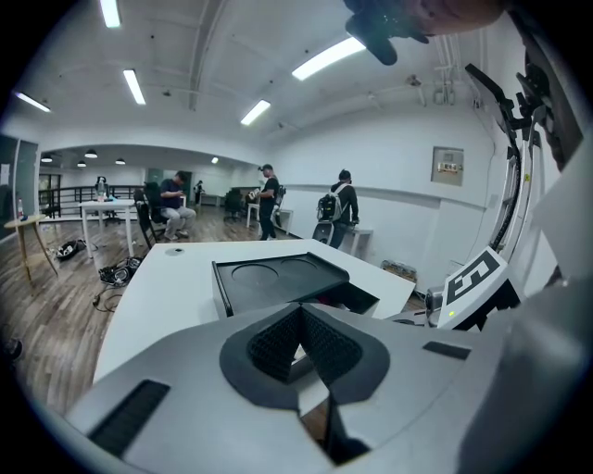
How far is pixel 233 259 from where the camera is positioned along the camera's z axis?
1.405 ft

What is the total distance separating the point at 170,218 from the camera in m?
1.911

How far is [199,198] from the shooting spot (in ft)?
14.257

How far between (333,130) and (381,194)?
1.879m

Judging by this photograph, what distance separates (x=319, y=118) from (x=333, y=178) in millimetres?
1647

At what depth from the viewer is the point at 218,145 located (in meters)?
3.411

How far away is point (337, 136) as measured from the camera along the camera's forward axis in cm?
262.2

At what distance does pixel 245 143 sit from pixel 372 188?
13.160 feet

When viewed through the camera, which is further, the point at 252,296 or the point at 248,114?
the point at 248,114

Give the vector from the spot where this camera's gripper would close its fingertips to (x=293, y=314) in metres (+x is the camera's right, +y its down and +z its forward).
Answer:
(-0.011, 0.003, -0.017)

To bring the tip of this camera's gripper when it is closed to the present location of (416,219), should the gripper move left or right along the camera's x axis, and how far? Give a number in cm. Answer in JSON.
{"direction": "right", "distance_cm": 181.7}

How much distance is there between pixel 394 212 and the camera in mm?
2027

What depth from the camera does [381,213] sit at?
2.187 meters

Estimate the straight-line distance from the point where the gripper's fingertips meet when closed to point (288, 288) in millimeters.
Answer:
115

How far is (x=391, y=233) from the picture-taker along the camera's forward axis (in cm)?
207.9

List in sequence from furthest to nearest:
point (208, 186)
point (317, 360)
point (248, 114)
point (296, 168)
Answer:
point (208, 186), point (296, 168), point (248, 114), point (317, 360)

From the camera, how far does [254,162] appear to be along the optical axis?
4334 mm

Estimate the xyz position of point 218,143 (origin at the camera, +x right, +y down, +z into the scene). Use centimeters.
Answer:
(-235.6, -272.3, 338.7)

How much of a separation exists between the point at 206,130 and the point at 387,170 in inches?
181.97

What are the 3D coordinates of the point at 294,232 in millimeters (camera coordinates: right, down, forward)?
(-101, -78, 3809)

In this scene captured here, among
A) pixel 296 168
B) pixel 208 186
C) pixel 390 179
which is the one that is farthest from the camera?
pixel 208 186

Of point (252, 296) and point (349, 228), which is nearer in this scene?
point (252, 296)

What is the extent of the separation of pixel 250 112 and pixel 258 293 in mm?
3657

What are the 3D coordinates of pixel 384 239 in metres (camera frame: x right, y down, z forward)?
(1.467, 0.062, 2.173)

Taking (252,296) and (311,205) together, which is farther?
(311,205)

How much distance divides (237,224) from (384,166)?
401.6 cm

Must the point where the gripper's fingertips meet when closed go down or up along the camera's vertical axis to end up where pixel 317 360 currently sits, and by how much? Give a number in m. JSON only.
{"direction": "down", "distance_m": 0.033}
